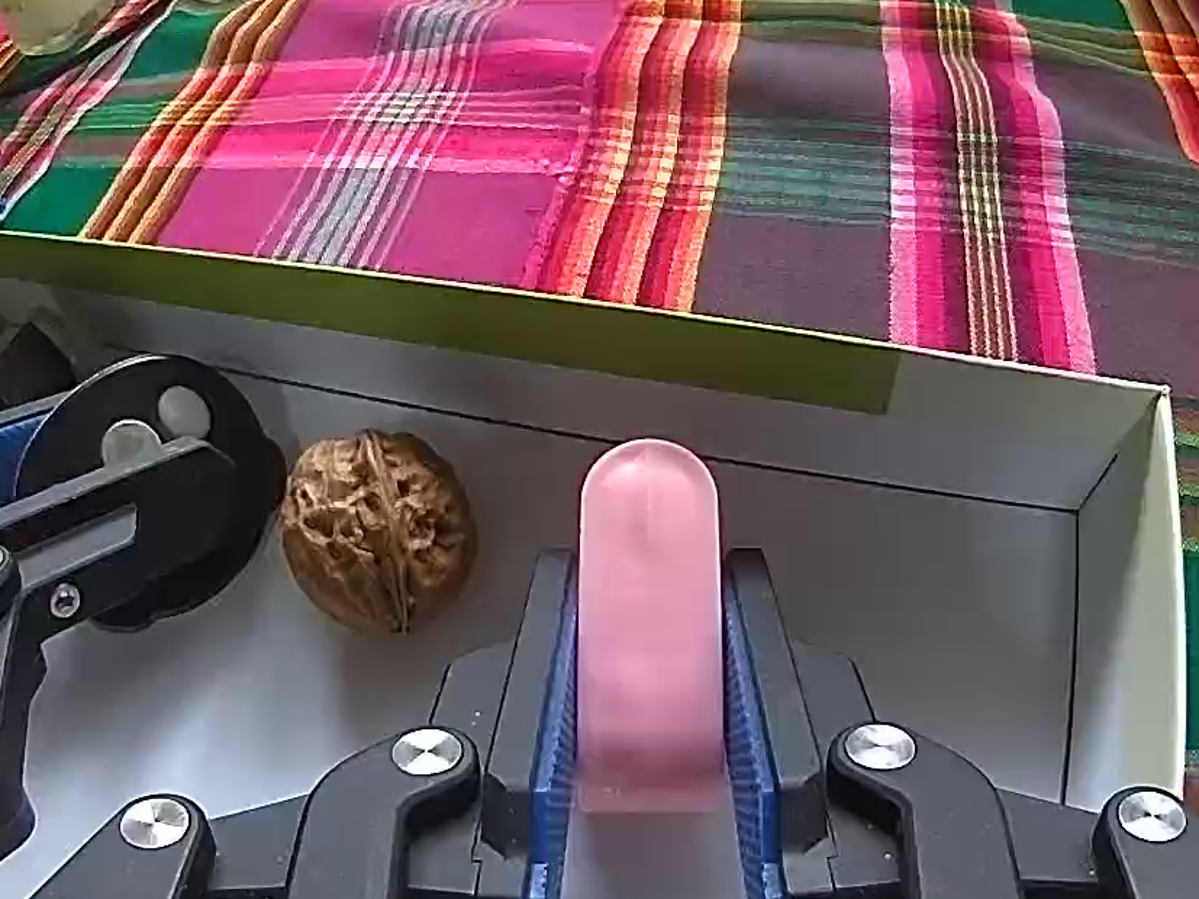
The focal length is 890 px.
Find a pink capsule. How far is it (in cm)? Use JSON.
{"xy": [647, 616], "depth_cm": 10.4}
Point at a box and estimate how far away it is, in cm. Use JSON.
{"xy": [415, 334], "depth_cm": 13.7}
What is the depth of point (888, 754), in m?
0.077
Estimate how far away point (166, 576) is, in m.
0.126
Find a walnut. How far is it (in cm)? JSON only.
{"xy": [379, 529], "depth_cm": 11.6}
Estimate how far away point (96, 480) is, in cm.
11.1
